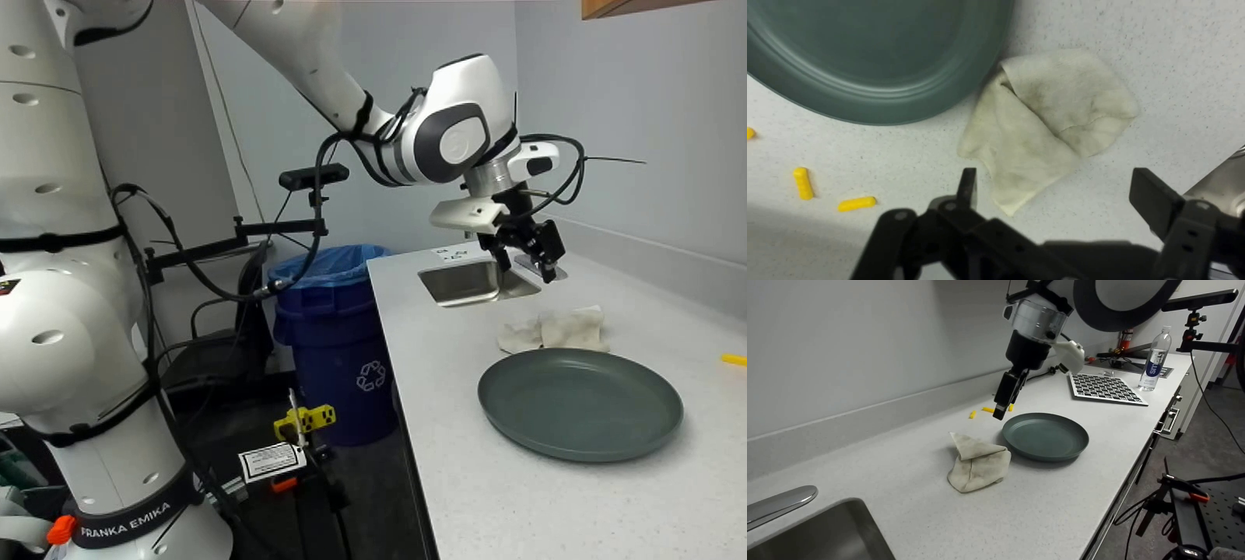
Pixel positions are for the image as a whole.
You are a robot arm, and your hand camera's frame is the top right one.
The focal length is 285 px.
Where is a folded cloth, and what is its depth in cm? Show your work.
Pixel: (1035, 117)
Edges: (980, 161), (1106, 65)
Span in pixels = √((1106 − 980)² + (161 − 65)²) = 158 px
True span ≈ 17.5 cm
Distance = focal length × true span ÷ span in pixels = 285 × 17.5 ÷ 158 = 31.6 cm
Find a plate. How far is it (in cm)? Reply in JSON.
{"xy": [875, 58], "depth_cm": 27.5}
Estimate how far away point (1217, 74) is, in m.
0.29
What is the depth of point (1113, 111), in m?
0.31
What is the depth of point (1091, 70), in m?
0.28
